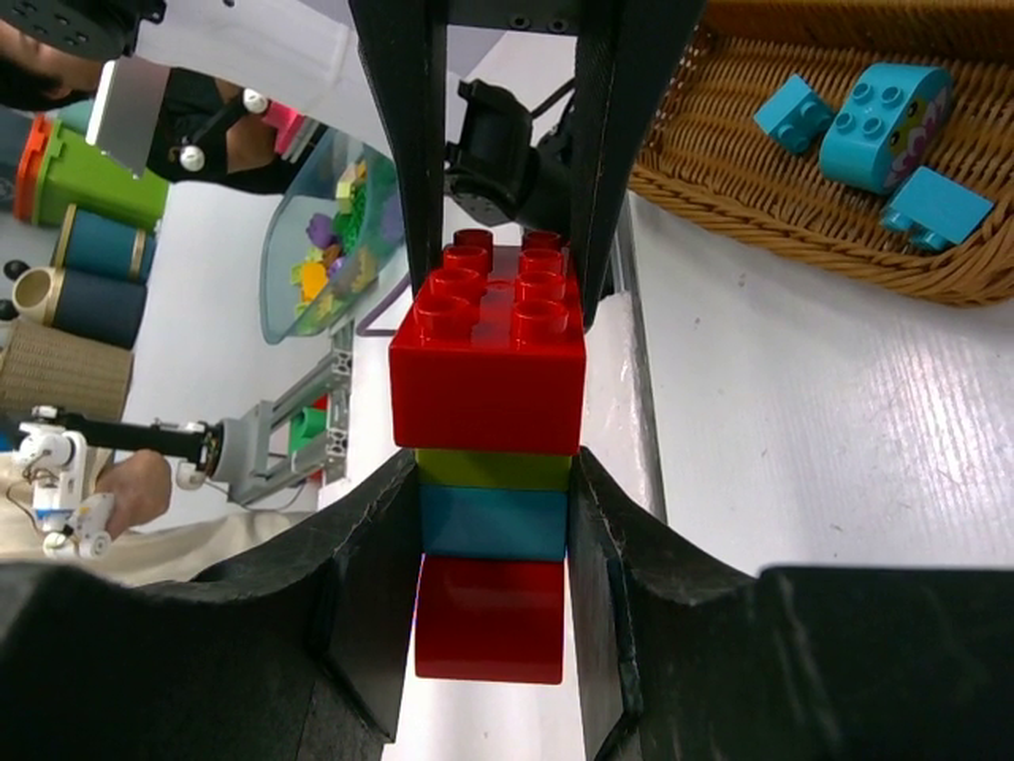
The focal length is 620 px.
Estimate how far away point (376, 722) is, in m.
0.093
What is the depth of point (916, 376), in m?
0.309
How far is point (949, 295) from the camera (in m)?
0.287
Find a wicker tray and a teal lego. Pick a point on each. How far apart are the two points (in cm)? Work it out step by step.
Wicker tray: pixel (709, 167), depth ≈ 43.1 cm
Teal lego: pixel (895, 110), depth ≈ 29.9 cm
Difference in the image plane ≈ 5.4 cm
Depth difference = 43.1 - 29.9 = 13.2 cm
Distance = √(difference in the image plane² + depth difference²) = √(5.4² + 13.2²) = 14.3 cm
